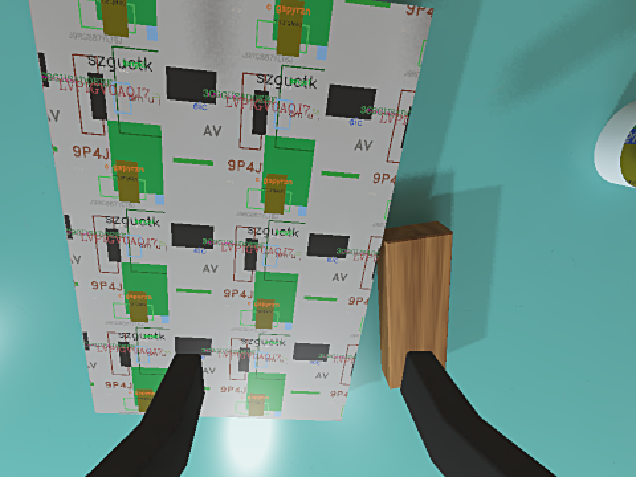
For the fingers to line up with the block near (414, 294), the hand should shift seven centimetres to the right.
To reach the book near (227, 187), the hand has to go left.
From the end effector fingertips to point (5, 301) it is twenty centimetres.
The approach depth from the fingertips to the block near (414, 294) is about seven centimetres.
